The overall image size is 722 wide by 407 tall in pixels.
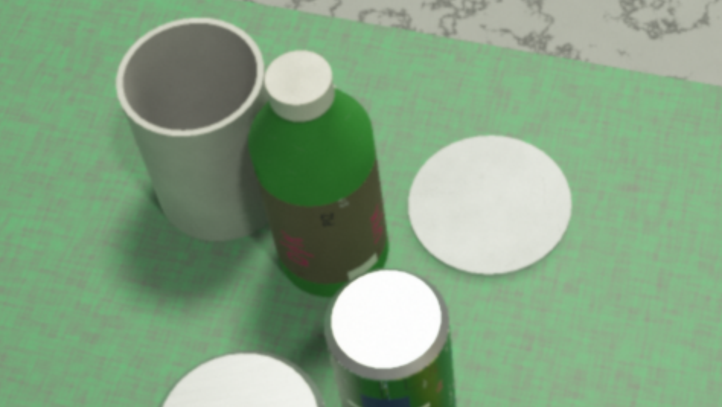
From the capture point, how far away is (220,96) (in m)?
0.79

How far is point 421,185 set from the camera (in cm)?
79.1

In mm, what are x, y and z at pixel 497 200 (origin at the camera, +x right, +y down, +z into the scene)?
(74, -2, 781)

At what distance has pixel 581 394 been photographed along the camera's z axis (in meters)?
0.72

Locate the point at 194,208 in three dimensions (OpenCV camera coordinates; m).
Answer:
(-0.087, 0.002, 0.761)

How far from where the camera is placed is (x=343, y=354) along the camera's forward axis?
0.60 metres

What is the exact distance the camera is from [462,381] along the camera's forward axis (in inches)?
28.71

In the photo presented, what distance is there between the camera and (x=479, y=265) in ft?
2.49

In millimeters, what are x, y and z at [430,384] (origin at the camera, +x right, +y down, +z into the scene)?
(29, 77, 609)

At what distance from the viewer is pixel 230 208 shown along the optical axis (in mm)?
762

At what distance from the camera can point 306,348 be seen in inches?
29.44

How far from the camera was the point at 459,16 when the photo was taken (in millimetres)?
1761
